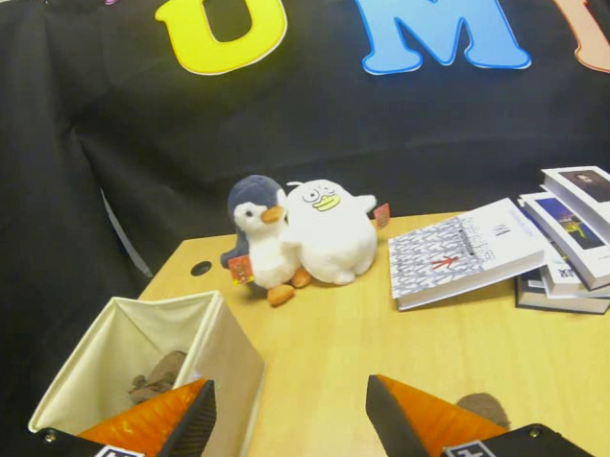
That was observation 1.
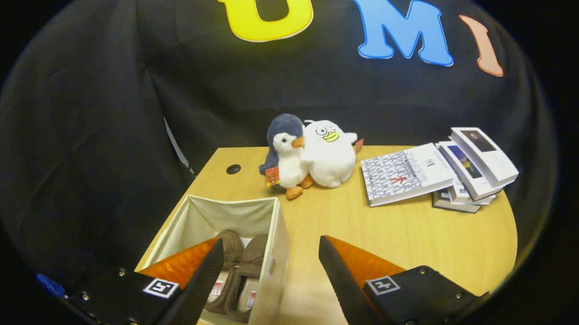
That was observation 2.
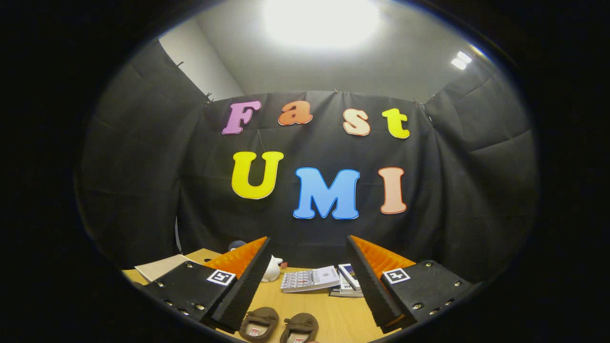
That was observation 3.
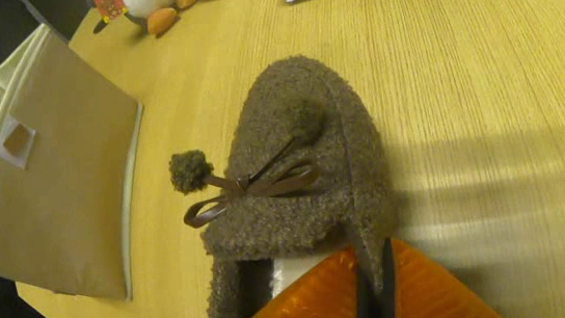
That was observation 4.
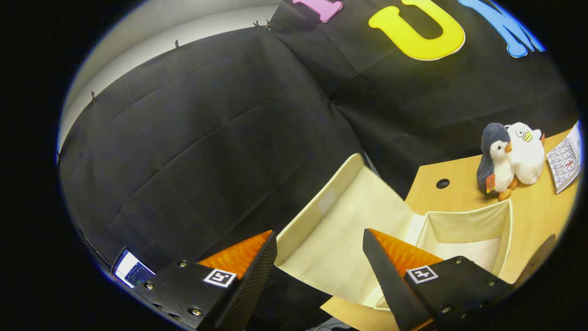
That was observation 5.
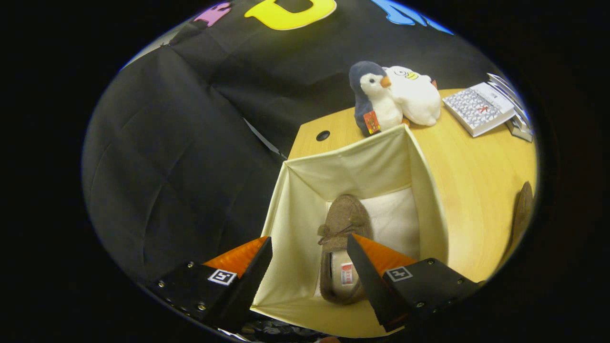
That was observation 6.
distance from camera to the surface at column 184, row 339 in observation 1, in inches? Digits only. 15.3
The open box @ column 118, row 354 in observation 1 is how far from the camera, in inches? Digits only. 14.4
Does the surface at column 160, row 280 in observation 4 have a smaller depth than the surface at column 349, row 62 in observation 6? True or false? true
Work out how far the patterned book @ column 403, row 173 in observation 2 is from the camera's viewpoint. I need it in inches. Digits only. 18.4
